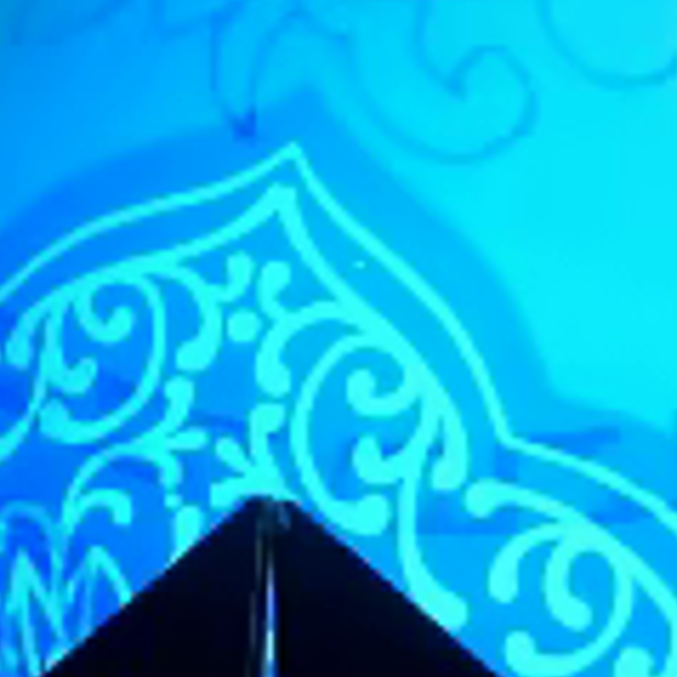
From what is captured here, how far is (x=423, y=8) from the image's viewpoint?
0.50 m

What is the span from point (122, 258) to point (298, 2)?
123mm

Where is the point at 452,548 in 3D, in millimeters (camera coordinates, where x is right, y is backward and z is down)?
(42, -482, 78)

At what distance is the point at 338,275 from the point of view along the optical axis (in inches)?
19.86

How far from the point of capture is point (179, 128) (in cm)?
52.7

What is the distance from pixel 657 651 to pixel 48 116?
0.32m

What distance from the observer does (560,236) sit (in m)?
0.48

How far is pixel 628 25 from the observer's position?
1.585 feet

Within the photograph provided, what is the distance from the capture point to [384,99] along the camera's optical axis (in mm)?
504

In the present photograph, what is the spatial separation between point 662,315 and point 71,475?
0.24 m

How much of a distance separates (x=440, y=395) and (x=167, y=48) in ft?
0.59

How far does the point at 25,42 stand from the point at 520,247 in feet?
0.75

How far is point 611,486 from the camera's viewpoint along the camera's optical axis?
469 mm

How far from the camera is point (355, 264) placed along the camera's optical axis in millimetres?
503

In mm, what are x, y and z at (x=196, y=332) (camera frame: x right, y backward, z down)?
(-57, -519, -2)

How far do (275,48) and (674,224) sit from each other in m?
0.17

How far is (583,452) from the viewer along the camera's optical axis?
1.552 feet

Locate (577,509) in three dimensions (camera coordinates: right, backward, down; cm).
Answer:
(8.5, -47.1, 6.1)
